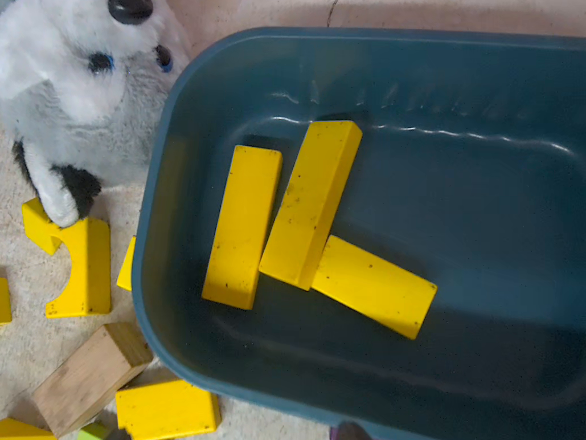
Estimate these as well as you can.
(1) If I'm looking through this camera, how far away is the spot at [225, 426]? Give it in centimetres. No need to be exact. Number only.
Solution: 22
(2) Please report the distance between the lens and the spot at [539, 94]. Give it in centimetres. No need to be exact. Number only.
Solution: 20
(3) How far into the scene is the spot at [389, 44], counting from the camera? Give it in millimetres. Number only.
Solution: 189
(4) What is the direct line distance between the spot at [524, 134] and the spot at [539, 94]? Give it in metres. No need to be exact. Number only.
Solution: 0.03
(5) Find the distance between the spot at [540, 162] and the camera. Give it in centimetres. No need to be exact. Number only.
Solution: 24
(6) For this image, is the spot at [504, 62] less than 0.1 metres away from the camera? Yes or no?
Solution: no
